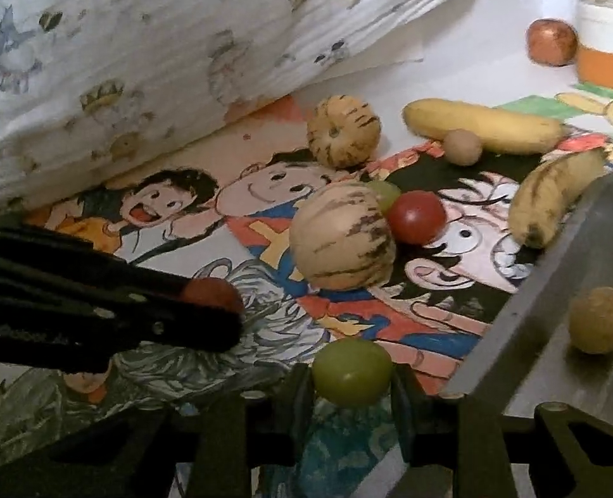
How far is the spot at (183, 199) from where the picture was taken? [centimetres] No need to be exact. 36 centimetres.
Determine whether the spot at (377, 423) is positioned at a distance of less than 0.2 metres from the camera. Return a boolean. True
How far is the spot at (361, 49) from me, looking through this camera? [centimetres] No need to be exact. Somewhere near 41 centimetres.
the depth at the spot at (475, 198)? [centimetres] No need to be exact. 28 centimetres or so.
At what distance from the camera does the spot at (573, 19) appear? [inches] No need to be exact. Roughly 20 inches from the viewpoint.
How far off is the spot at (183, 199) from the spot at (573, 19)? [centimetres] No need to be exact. That's roughly 54 centimetres.
